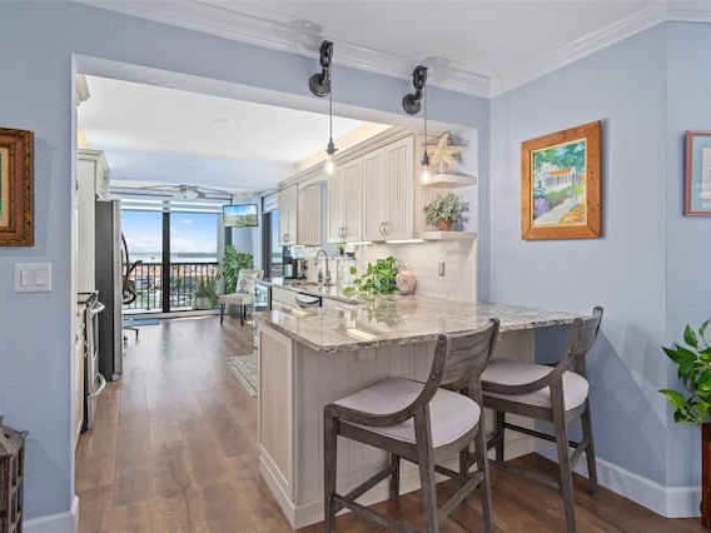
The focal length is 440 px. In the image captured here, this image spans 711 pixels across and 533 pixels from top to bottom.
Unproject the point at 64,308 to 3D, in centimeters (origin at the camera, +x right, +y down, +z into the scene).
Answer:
(-128, 18, 196)

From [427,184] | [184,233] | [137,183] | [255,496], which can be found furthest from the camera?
[184,233]

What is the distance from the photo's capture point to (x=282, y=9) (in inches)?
84.4

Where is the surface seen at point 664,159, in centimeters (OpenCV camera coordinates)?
(151, -52, 211)

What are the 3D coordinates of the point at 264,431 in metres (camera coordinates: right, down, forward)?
(-0.51, 0.92, 2.47)

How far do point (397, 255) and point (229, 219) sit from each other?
228 inches

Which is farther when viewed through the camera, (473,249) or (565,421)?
(473,249)

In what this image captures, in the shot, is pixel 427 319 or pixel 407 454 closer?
pixel 407 454

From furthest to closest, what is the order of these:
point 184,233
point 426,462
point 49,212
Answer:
point 184,233, point 49,212, point 426,462

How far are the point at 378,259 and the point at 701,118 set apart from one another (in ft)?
9.14

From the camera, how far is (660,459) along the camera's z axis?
2.13 metres

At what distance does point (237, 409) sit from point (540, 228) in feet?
8.80

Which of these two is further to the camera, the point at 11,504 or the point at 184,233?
the point at 184,233

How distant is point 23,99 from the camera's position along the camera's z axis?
187cm

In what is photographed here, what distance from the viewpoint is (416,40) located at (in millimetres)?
2435

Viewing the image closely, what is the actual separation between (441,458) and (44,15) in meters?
2.44

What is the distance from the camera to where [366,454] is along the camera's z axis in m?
2.19

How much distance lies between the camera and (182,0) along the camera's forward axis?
6.74ft

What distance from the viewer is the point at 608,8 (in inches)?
83.8

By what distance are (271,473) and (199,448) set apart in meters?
0.79

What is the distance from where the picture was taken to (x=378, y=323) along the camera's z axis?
2.19m

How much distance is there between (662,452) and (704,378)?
483 mm

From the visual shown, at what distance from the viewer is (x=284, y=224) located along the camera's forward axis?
6.51 m
